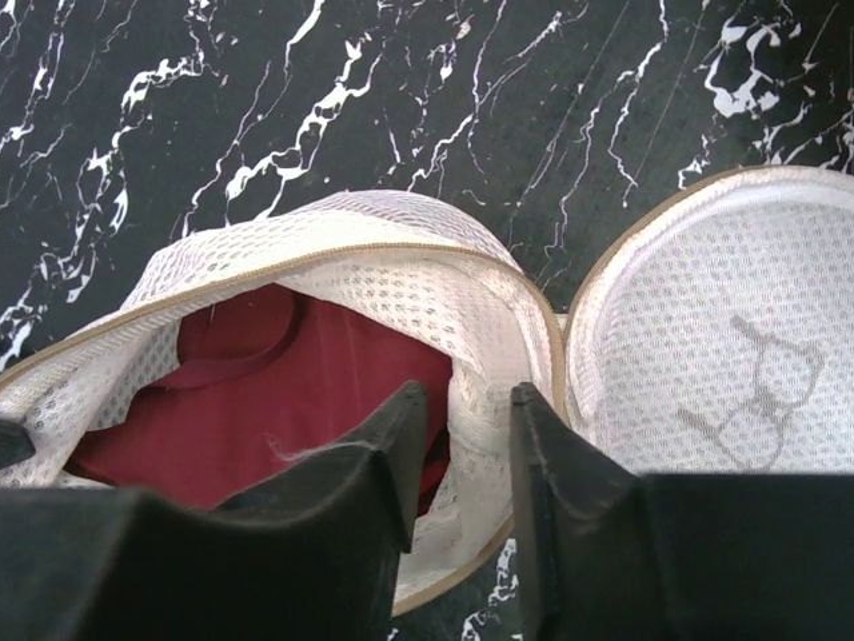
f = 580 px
- the laundry bag at column 786, row 346 left or right of hand: right
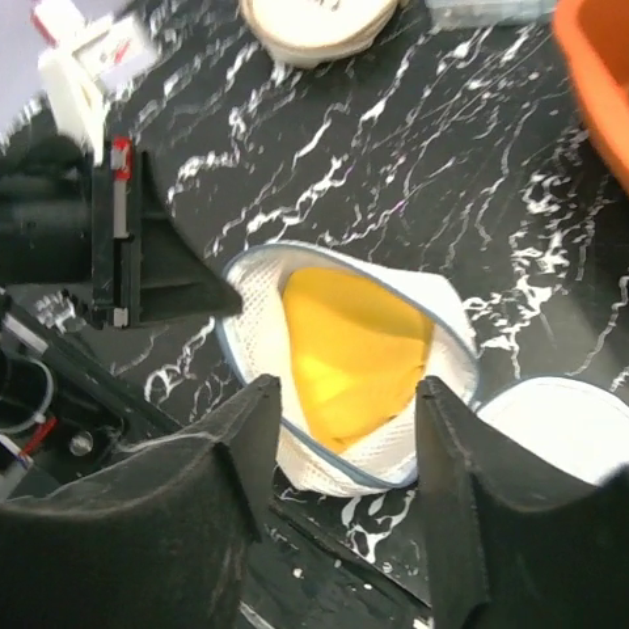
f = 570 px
- the orange bin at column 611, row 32 left or right of hand: right
